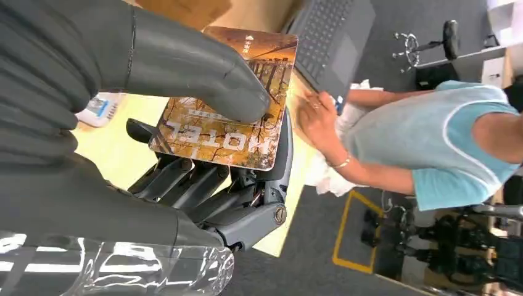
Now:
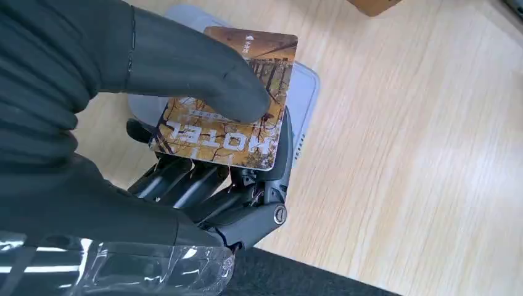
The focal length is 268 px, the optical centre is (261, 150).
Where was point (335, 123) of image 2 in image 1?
[151, 104]
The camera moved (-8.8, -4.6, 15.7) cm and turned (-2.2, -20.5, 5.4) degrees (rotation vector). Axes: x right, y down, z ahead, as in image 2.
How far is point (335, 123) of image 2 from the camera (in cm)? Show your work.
Same point in image 1: (151, 104)
Lens distortion: small
With the camera's turn undone = (151, 104) rotated by (2.2, 20.5, -5.4) degrees = (248, 103)
Disparity in x = 248 - 335 = -87 px
Pixels from centre = 248 - 261 = -13 px
Depth = (focal length × move right - pixels from centre × move ahead) / disparity = (268 × (-8.8) - (-13) × 15.7) / (-87) = (-2358.4 - (-204.1)) / (-87) = -2154.3 / (-87) = 24.8 cm
